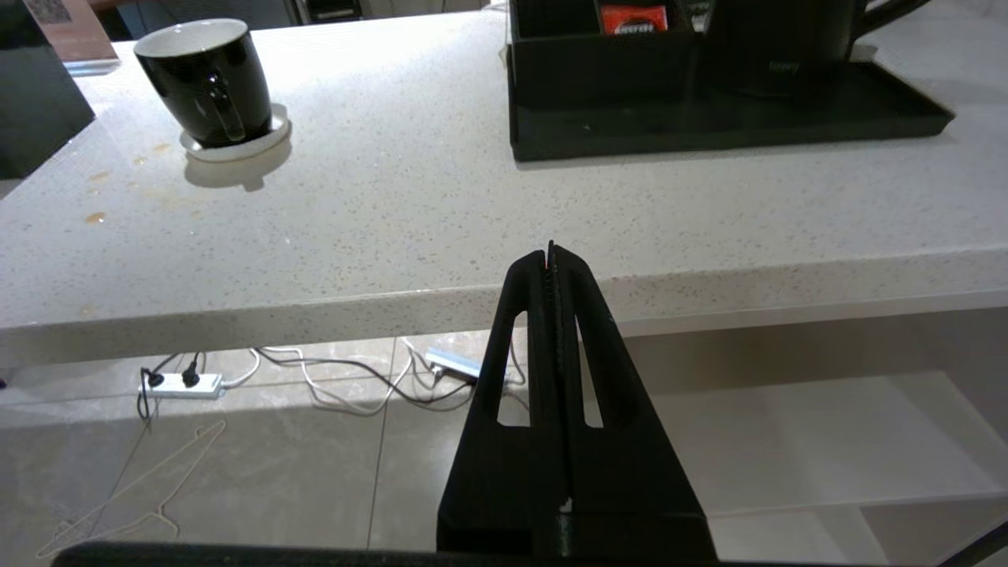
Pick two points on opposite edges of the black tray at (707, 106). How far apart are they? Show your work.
Physical span ≈ 36.7 cm
Edge pixels: (509, 106), (943, 106)
Span in the image = 943 − 509 = 434 px
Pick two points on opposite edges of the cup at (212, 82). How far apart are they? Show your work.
Physical span ≈ 8.4 cm
Edge pixels: (162, 99), (261, 66)
Span in the image = √((261 − 162)² + (99 − 66)²) = 104 px
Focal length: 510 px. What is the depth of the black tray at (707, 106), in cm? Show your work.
Distance = focal length × physical span / span in the image = 510 × 36.7 / 434 = 43.1 cm
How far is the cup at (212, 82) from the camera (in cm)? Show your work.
Distance = focal length × physical span / span in the image = 510 × 8.4 / 104 = 41.2 cm
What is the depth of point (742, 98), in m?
0.481
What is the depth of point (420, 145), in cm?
45.7
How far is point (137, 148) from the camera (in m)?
0.487
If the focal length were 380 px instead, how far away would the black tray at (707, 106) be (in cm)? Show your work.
Distance = focal length × physical span / span in the image = 380 × 36.7 / 434 = 32.1 cm
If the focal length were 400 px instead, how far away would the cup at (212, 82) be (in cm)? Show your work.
Distance = focal length × physical span / span in the image = 400 × 8.4 / 104 = 32.3 cm
